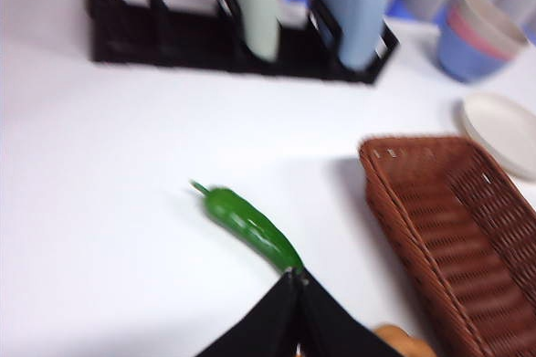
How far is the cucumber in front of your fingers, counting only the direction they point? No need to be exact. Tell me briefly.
9 inches or so.

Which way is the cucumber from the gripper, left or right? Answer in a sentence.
Pretty sure it's left.

